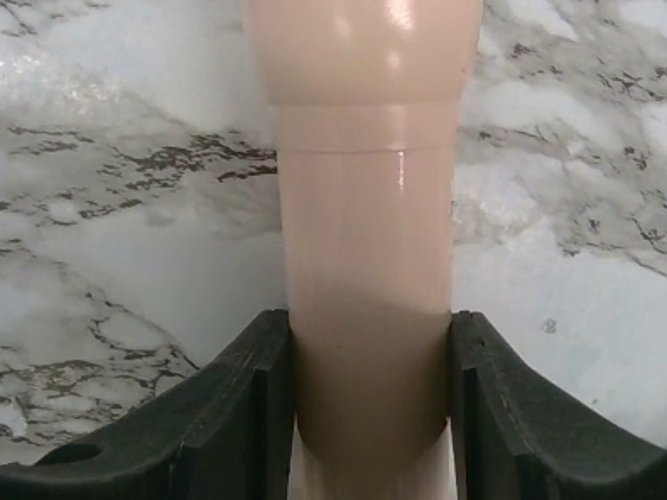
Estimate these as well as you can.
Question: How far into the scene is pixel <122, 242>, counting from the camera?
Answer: ~14.8 cm

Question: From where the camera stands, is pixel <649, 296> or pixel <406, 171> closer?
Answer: pixel <406, 171>

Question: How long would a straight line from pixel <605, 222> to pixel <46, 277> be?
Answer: ~13.5 cm

